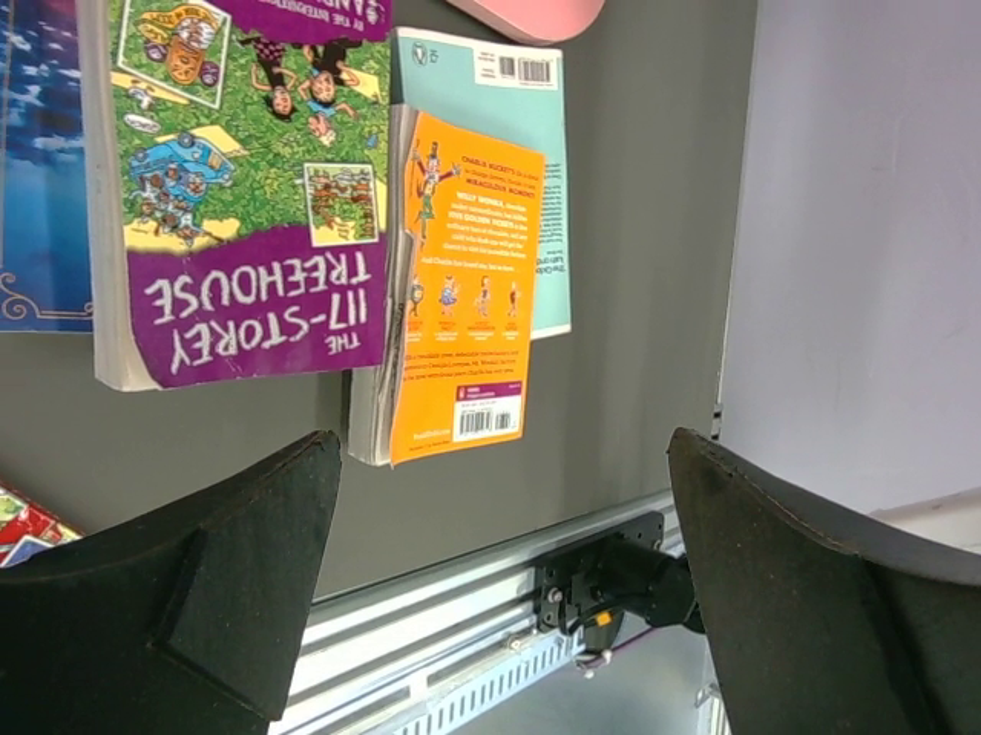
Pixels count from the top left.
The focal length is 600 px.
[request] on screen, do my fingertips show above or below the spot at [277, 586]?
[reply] Above.
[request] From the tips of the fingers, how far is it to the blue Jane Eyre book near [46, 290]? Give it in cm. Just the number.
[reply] 19.9
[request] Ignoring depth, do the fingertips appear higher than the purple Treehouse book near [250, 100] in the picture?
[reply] No.
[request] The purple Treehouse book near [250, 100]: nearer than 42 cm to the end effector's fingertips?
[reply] Yes.
